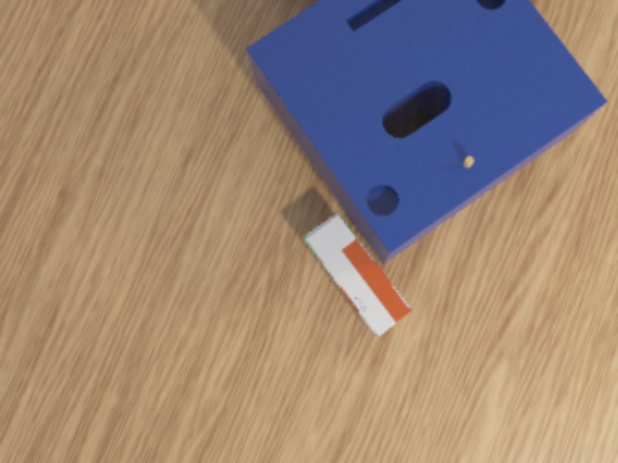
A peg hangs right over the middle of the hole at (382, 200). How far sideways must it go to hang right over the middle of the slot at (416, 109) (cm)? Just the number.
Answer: 5.9
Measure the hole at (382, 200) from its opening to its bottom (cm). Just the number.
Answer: 1.1
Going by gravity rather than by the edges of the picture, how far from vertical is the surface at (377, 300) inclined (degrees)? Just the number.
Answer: 90
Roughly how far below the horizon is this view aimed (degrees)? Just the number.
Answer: 83
